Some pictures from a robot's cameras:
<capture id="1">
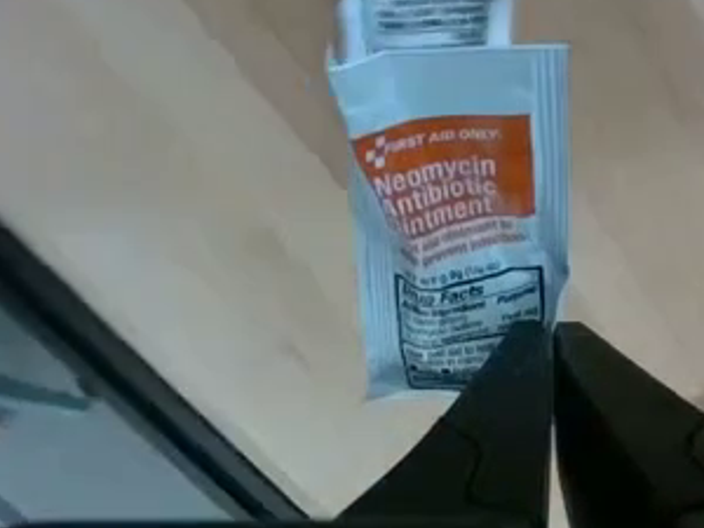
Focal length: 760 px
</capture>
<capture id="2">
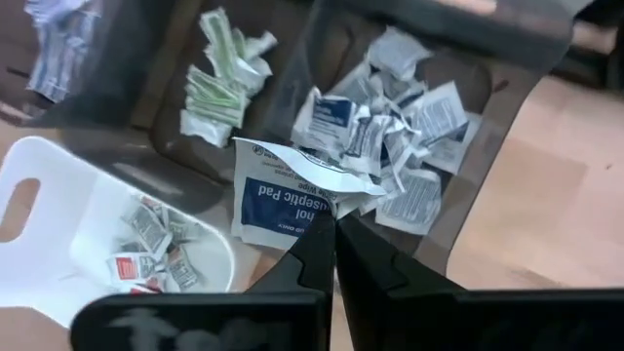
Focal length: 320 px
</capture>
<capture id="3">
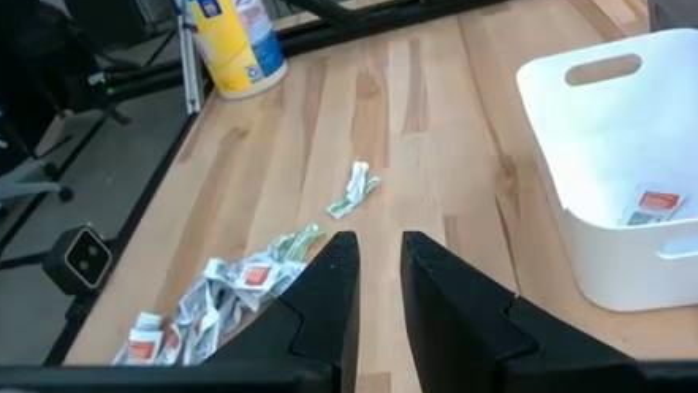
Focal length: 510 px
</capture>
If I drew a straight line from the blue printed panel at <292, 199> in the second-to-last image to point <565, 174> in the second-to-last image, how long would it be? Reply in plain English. Around 228 millimeters.
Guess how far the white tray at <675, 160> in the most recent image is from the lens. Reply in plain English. 391 millimeters.
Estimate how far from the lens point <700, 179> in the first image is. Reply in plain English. 119 millimeters, roughly.
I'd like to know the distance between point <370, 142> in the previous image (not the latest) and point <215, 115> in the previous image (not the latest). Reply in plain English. Just about 140 millimeters.
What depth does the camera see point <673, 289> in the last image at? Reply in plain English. Point <673, 289> in the last image sits about 293 millimeters away.
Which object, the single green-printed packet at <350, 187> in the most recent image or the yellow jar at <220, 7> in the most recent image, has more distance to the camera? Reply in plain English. It's the yellow jar.
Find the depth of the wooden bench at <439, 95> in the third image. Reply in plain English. Roughly 569 millimeters.
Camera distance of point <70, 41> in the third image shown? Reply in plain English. Roughly 819 millimeters from the viewpoint.
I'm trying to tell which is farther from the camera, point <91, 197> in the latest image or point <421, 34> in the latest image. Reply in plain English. Point <91, 197> in the latest image is the farther one.
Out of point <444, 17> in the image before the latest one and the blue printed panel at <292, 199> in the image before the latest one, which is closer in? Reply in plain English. That's the blue printed panel at <292, 199> in the image before the latest one.
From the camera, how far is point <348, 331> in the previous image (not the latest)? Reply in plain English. I'd say 262 millimeters.
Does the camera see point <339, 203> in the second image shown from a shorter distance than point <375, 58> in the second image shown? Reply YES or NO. YES
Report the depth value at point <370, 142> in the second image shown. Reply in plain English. The depth is 208 millimeters.
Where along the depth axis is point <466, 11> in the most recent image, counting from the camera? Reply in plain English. Point <466, 11> in the most recent image sits about 722 millimeters away.
